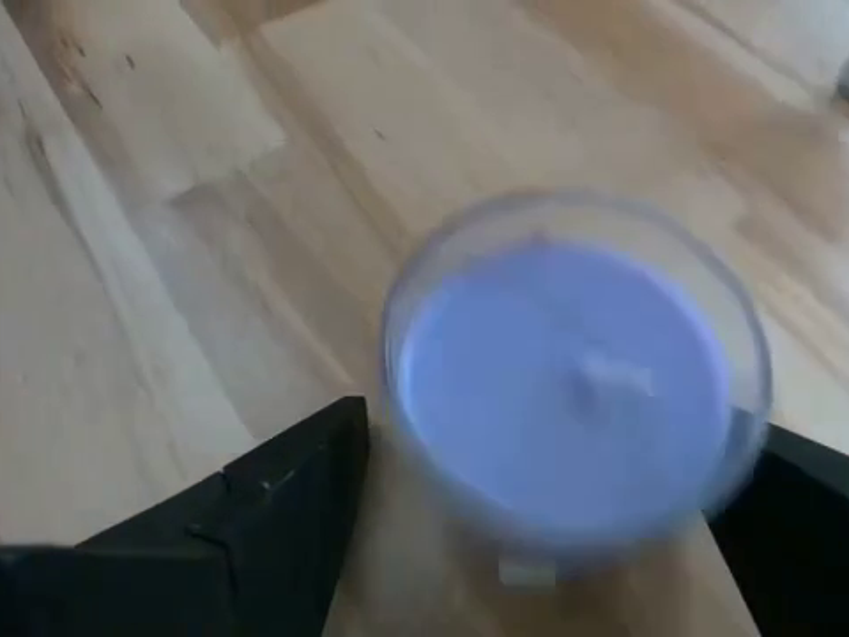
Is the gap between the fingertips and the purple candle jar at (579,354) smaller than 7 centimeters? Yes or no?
Yes
